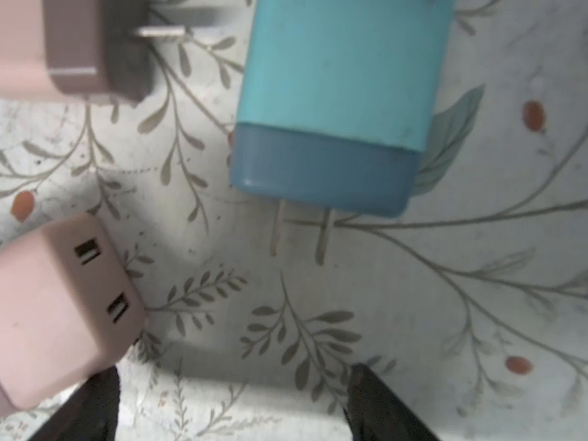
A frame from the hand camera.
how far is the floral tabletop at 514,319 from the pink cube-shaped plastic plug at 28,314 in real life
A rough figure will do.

6 inches

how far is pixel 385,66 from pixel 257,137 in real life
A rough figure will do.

1 inch

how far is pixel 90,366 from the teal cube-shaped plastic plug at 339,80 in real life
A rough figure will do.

4 inches

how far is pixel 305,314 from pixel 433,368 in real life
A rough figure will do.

2 inches

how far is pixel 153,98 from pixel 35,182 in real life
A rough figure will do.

2 inches

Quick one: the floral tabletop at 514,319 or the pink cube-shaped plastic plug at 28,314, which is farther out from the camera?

The floral tabletop

